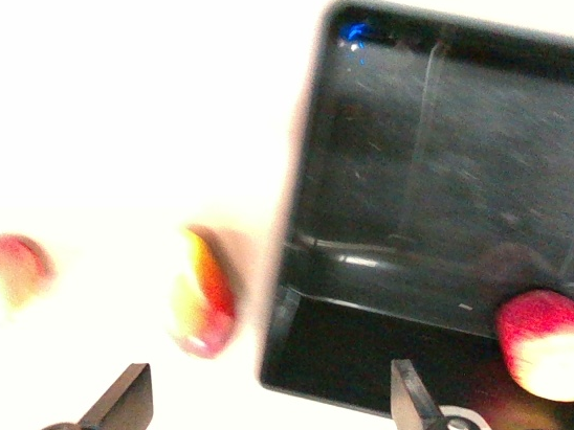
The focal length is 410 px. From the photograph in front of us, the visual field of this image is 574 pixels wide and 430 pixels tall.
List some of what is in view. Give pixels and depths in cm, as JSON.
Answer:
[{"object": "elongated red-yellow fruit", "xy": [201, 291], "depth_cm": 33.0}, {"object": "box", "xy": [307, 212], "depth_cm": 33.0}]

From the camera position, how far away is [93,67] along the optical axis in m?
0.309

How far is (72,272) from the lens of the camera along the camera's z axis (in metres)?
0.398

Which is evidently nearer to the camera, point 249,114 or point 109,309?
point 249,114

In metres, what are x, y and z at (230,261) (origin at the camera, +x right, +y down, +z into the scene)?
(-0.049, 0.041, 0.362)

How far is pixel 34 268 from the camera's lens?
14.93 inches

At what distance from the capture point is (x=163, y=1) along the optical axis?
0.281 metres

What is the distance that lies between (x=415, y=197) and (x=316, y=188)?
76mm

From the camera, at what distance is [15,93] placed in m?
0.329

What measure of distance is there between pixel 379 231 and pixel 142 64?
0.221m

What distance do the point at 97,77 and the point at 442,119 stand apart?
0.258 metres

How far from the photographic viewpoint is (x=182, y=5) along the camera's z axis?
280 millimetres

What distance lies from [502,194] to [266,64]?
19.8 centimetres

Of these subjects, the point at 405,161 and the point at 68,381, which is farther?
the point at 68,381

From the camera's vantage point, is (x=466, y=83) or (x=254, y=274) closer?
(x=466, y=83)

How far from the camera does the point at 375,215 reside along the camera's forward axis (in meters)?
0.321

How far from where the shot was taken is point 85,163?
34.5cm

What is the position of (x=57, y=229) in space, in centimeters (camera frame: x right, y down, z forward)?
(-21.2, 1.4, 37.9)
